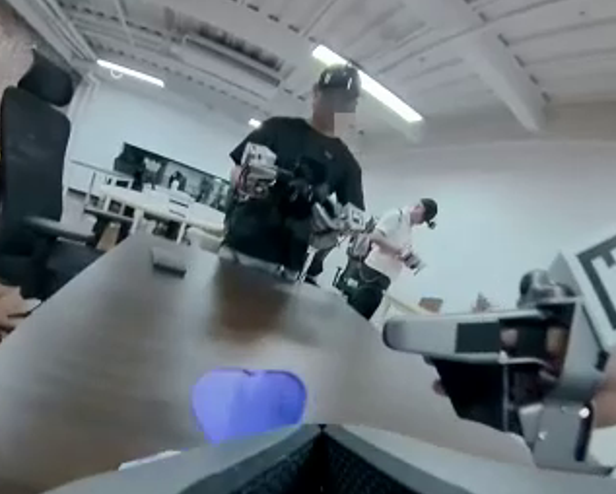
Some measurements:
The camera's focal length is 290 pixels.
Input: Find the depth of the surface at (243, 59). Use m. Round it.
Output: 3.6 metres
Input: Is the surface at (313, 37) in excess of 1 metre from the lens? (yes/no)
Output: yes
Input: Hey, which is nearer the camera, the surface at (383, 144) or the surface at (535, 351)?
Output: the surface at (535, 351)
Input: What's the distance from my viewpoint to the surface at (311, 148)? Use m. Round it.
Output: 1.1 metres
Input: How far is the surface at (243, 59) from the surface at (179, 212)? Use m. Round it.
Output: 2.8 metres
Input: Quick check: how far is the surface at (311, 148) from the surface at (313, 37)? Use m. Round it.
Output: 2.7 metres
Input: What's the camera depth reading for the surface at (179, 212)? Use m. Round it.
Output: 2.0 metres
